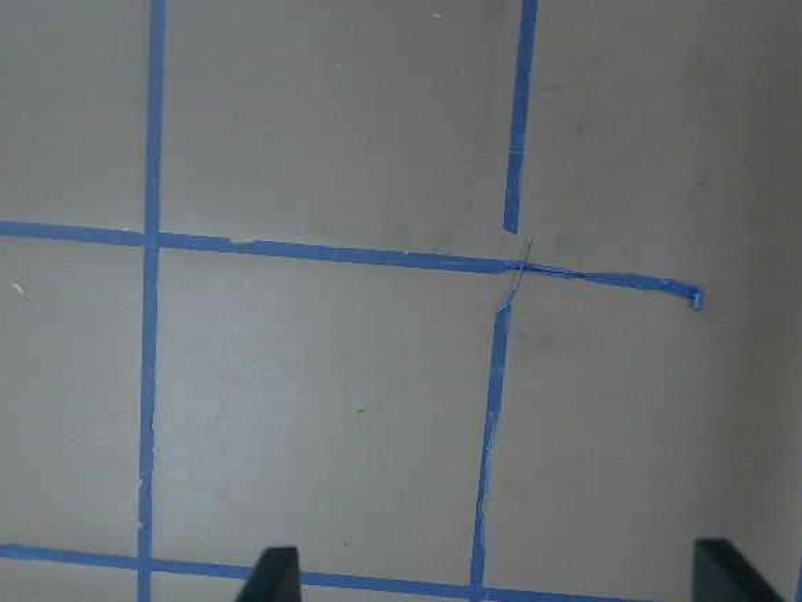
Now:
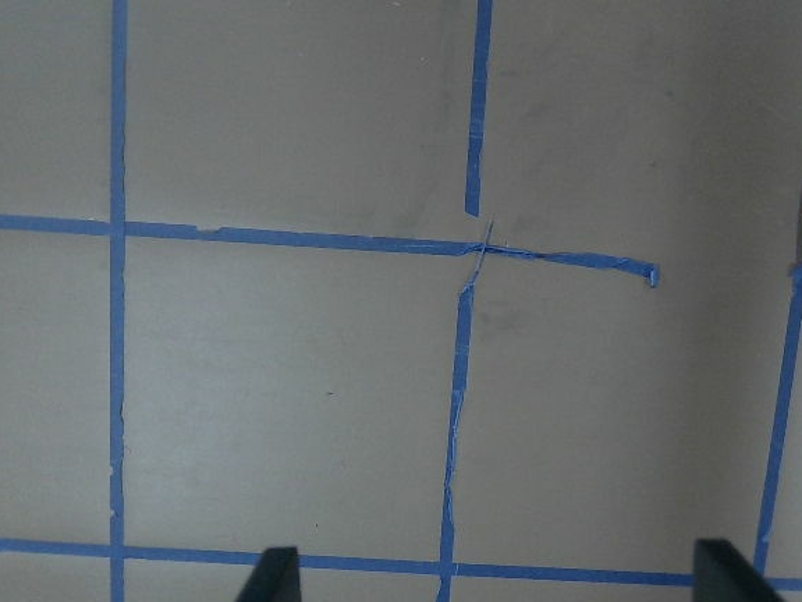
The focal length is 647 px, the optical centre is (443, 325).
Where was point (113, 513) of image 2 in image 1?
[141, 525]
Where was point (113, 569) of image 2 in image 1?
[140, 581]
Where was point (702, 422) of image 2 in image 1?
[745, 451]
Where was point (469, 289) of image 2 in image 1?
[506, 308]
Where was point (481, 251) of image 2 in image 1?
[519, 269]
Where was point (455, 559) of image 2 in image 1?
[486, 583]
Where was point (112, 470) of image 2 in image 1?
[140, 482]
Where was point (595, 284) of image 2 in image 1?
[636, 306]
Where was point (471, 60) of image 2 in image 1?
[514, 74]
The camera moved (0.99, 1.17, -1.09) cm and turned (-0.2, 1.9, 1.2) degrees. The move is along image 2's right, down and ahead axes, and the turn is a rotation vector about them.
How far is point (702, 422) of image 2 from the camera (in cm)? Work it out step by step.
Match in image 1: (745, 451)
Lens distortion: small
Corrected for the turn = (745, 451) rotated by (0.2, -1.9, -1.2) degrees = (722, 441)
Disparity in x = 722 - 702 = 20 px
Pixels from centre = 722 - 443 = 279 px
Depth = (focal length * move right - pixels from centre * move ahead) / disparity = (647 * 0.99 - 279 * (-1.09)) / 20 = (640.53 - (-304.11)) / 20 = 944.64 / 20 = 47.2 cm
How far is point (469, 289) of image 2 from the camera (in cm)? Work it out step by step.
Match in image 1: (506, 308)
Lens distortion: small
Corrected for the turn = (506, 308) rotated by (0.2, -1.9, -1.2) degrees = (484, 305)
Disparity in y = 305 - 289 = 16 px
Pixels from centre = 305 - 325 = -20 px
Depth = (focal length * move down - pixels from centre * move ahead) / disparity = (647 * 1.17 - (-20) * (-1.09)) / 16 = (756.99 - 21.8) / 16 = 735.19 / 16 = 45.9 cm
